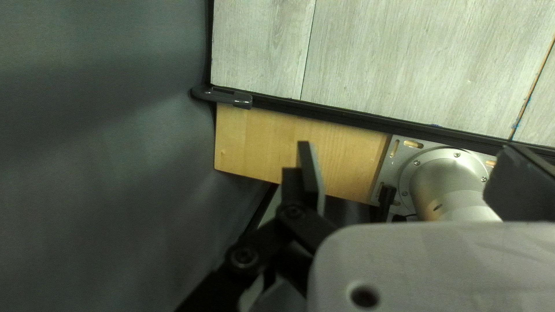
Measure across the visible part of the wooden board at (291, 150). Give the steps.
True span: about 29.0 cm
Edge pixels: (216, 134), (379, 169)
Span in the image = sqrt((379 - 216)^2 + (169 - 134)^2) = 167 px
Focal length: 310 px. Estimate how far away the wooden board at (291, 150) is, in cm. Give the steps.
Depth = focal length * true span / span in the image = 310 * 29.0 / 167 = 53.8 cm
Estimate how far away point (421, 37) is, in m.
0.430
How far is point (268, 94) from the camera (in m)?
0.514
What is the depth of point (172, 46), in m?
0.438
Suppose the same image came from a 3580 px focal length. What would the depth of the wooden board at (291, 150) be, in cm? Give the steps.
Depth = focal length * true span / span in the image = 3580 * 29.0 / 167 = 621.7 cm
